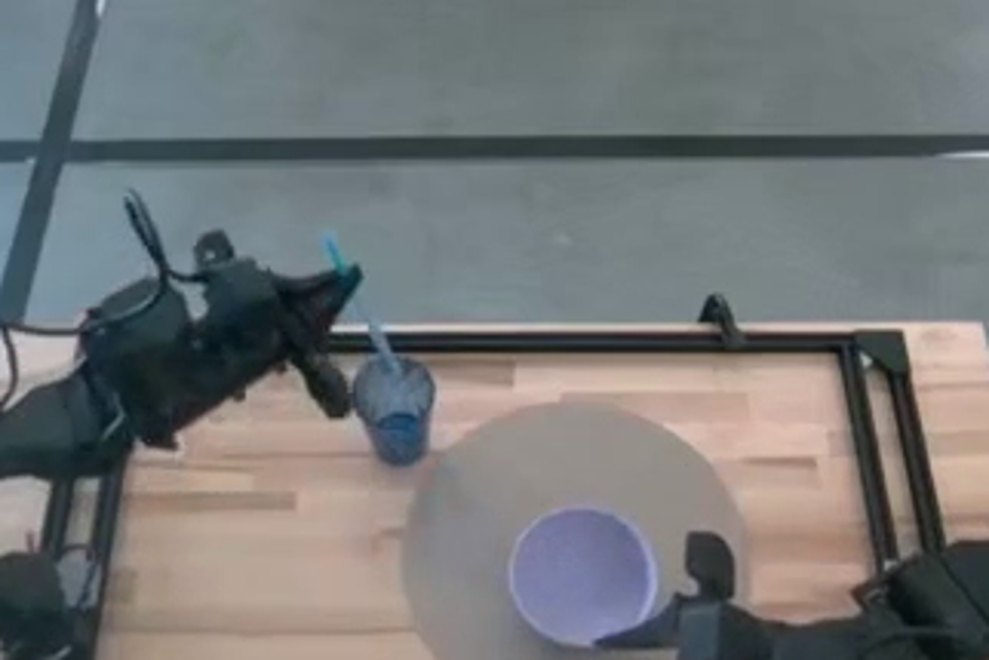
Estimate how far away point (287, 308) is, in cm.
80.8
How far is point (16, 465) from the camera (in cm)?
72.9
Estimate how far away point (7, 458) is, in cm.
71.8
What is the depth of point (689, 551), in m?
0.72
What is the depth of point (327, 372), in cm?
75.3
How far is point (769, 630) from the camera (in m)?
0.68
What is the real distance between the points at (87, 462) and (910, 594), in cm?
59.0
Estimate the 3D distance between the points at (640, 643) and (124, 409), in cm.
42.2
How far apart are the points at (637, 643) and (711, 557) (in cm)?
8.9
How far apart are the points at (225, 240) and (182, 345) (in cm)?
13.3
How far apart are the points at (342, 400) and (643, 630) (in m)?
0.29
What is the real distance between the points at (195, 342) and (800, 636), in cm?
49.1
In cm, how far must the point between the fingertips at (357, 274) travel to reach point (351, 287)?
1.4
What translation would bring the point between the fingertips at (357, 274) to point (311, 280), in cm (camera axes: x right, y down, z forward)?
-3.6, 0.9, -1.9
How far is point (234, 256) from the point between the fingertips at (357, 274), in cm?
10.2
